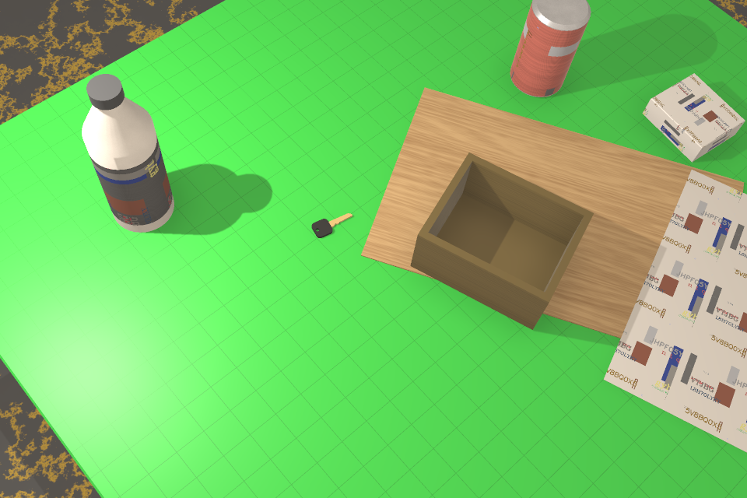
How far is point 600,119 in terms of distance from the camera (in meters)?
0.998

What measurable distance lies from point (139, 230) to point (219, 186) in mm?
100

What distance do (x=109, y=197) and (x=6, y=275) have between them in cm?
13.5

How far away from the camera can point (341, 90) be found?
3.254 feet

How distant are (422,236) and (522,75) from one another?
0.284 m

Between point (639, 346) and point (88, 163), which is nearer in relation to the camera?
point (639, 346)

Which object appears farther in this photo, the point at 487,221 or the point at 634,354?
the point at 487,221

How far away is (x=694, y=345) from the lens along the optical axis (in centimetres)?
86.1

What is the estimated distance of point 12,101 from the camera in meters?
2.048

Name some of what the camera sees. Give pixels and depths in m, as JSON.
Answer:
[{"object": "can", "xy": [548, 45], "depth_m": 0.927}, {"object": "bottle", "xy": [127, 157], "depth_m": 0.764}]

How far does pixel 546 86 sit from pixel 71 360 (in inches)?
24.05

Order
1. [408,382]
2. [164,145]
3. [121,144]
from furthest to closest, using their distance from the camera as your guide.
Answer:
[164,145] → [408,382] → [121,144]

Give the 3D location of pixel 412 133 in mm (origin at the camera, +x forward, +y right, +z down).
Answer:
(967, 45, -135)

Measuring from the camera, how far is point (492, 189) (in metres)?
0.893

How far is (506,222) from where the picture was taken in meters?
0.914

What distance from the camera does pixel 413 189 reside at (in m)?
0.930

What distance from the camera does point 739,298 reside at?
35.09 inches

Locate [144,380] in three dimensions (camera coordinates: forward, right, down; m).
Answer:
(0.804, -0.222, 0.127)
